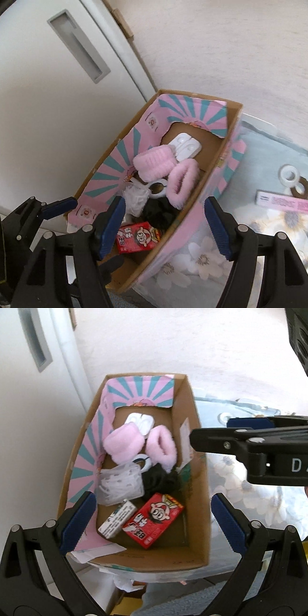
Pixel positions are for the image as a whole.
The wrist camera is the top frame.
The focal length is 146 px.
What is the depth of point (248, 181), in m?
0.201
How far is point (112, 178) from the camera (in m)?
0.258
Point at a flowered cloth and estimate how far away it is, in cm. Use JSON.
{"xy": [206, 260], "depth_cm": 16.9}
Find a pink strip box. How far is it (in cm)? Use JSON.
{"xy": [285, 202], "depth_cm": 15.7}
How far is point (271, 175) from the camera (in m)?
0.188
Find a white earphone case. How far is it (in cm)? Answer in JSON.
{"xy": [185, 146], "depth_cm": 26.7}
